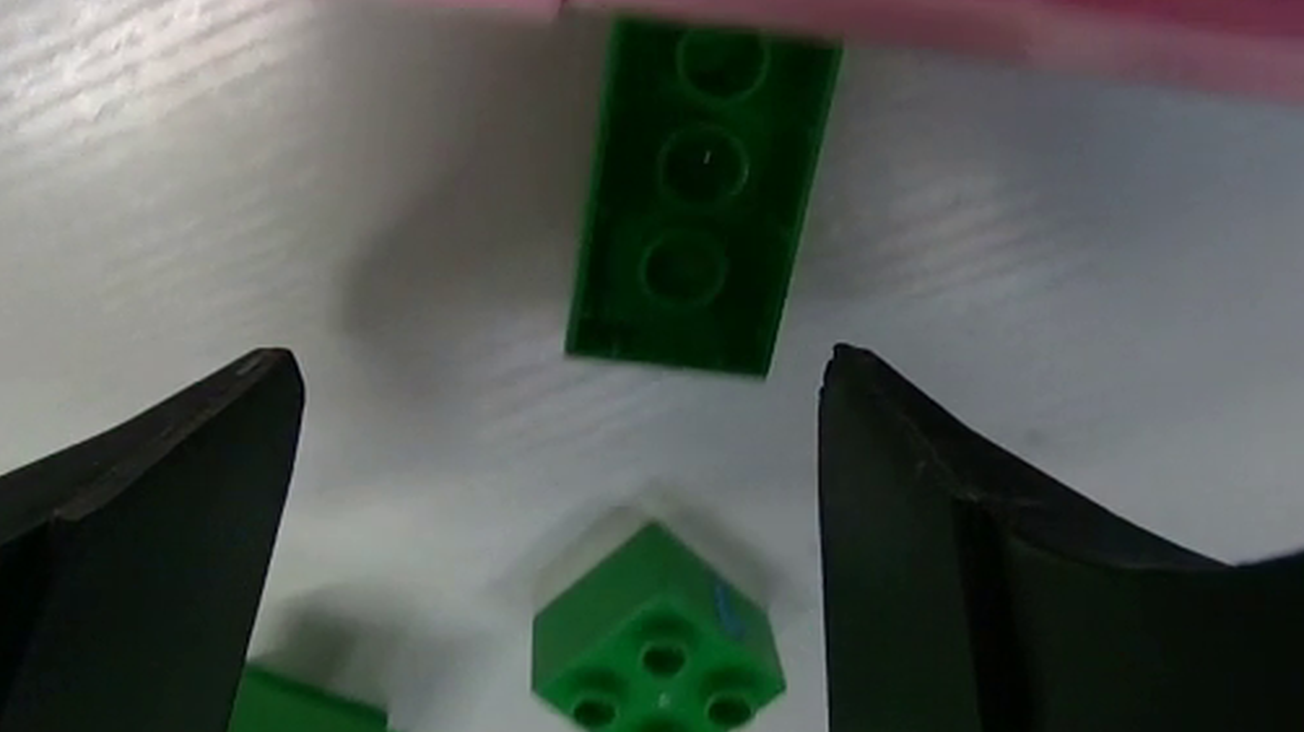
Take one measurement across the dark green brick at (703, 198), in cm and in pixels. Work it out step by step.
Actual size ≈ 3.1 cm
Opposite edges: (593, 182), (804, 214)
Size in pixels = sqrt((804 - 593)^2 + (214 - 182)^2) = 213 px
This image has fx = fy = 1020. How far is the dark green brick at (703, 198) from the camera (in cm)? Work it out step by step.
Depth = focal length * actual size / size in pixels = 1020 * 3.1 / 213 = 14.8 cm
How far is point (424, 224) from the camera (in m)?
0.16
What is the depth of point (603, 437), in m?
0.17
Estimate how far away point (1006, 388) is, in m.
0.17
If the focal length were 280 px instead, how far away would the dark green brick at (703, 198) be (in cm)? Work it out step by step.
Depth = focal length * actual size / size in pixels = 280 * 3.1 / 213 = 4.1 cm
